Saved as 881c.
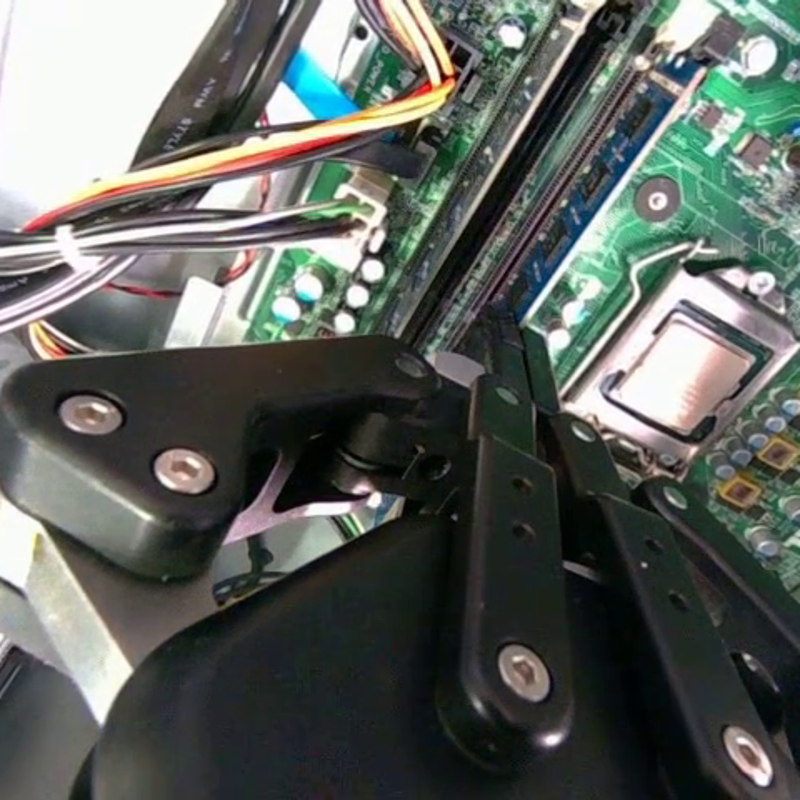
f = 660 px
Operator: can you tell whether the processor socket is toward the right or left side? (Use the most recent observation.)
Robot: right
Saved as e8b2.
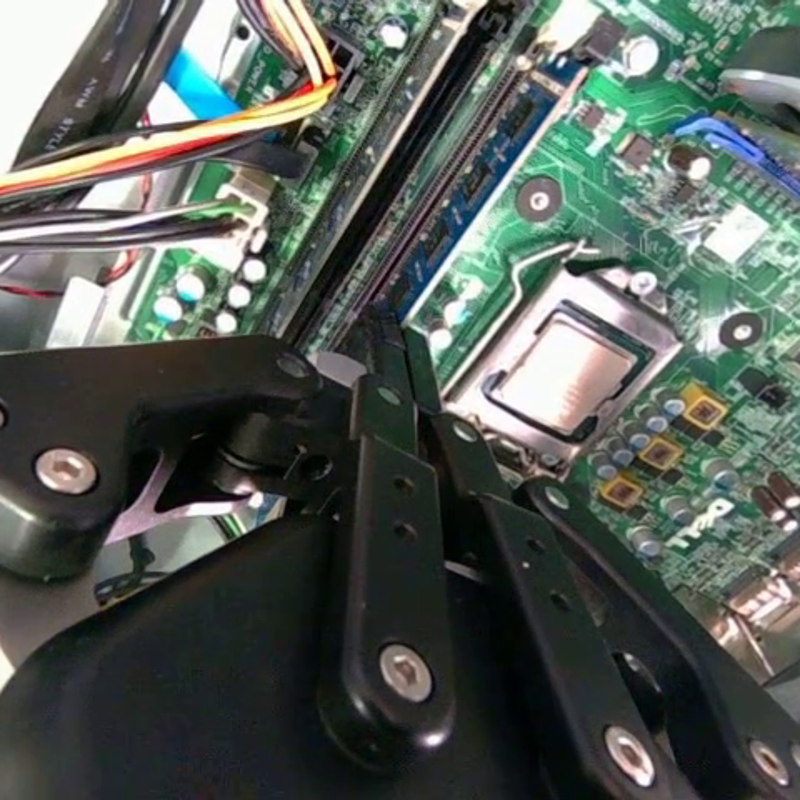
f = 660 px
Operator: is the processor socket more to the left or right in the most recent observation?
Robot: right
